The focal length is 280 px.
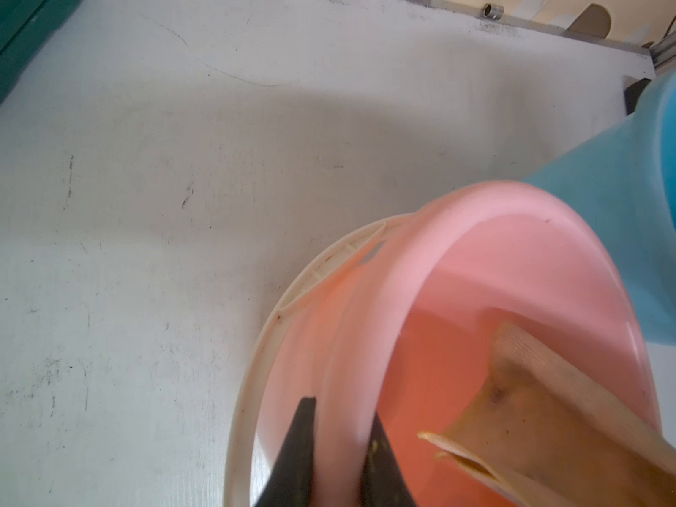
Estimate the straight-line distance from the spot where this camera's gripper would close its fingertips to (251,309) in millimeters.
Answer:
193

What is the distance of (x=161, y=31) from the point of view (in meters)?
0.288

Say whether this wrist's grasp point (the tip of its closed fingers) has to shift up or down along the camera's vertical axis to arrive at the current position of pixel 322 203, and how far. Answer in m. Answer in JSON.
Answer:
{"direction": "up", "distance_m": 0.100}

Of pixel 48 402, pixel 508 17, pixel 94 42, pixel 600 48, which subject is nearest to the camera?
pixel 48 402

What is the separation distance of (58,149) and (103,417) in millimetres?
219

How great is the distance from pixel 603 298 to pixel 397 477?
165mm

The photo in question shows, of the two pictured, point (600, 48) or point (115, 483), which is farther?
point (600, 48)

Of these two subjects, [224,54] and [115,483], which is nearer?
[115,483]

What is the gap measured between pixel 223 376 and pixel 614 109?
68.6 cm

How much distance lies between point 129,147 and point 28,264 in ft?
0.399

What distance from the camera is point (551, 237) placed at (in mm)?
130

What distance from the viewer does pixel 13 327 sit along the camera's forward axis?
0.725 feet

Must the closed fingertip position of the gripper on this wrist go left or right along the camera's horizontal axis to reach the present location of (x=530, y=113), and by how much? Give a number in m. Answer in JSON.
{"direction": "right", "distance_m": 0.282}

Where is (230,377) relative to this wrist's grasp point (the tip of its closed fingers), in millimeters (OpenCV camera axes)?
(-98, 55, 161)

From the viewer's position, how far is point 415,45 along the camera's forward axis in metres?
0.378

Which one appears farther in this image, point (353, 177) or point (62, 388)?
point (353, 177)

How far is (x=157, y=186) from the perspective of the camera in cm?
26.5

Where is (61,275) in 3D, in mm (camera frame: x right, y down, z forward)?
(-231, 17, 234)

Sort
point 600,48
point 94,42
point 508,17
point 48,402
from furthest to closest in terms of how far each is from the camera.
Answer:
point 600,48
point 508,17
point 94,42
point 48,402

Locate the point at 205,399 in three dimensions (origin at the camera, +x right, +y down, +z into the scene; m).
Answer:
(-0.116, 0.121, 0.249)

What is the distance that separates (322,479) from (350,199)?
27.3 centimetres

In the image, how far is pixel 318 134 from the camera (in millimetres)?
318

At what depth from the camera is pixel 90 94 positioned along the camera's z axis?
0.261 m

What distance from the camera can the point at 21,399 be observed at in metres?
0.216

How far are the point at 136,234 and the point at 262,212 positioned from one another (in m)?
0.112

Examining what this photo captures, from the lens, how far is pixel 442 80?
0.380 m

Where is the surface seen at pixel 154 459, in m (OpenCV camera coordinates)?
(-0.152, 0.158, 0.232)
